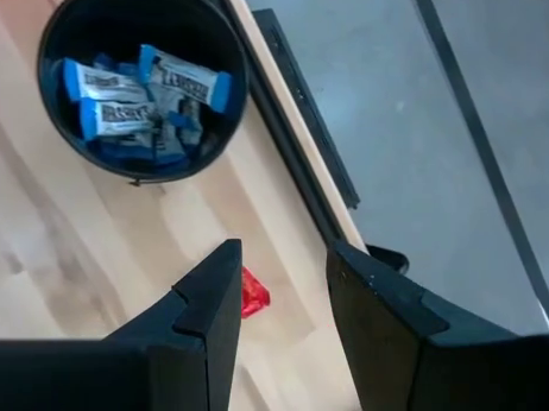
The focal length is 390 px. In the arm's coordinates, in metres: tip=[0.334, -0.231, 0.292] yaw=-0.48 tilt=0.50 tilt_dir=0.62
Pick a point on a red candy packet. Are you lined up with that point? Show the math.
Red candy packet: pixel (256, 297)
Where the gripper would land: (199, 237)
Gap right in the image ≈ 0.058 m
Gap up in the image ≈ -0.062 m
Image right, in the arm's axes = (cos(yaw), sin(yaw)) = (cos(-0.48), sin(-0.48)) = (0.887, -0.462)
Image up, in the arm's axes = (-sin(yaw), cos(yaw)) = (0.462, 0.887)
Move = gap right × image right + gap up × image up = 0.058 × (0.887, -0.462) + (-0.062) × (0.462, 0.887) = (0.023, -0.082) m
Goal = tip + move = (0.334, -0.231) + (0.023, -0.082) = (0.357, -0.313) m
Length of the move = √(0.023² + (-0.082)²) = 0.085 m
Lined up (within 0.02 m)? 0.085 ≥ 0.02, so no
